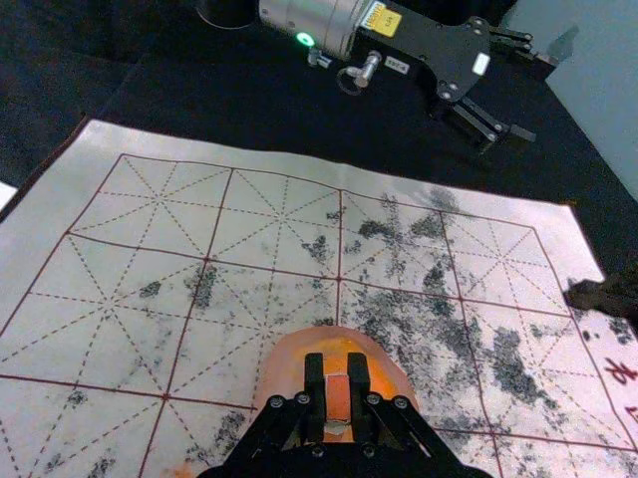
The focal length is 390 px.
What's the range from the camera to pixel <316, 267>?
roughly 30.1 centimetres

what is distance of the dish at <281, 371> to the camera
roughly 23.3 centimetres

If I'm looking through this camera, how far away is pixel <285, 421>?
roughly 13.2 centimetres

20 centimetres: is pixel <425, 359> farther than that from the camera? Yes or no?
yes

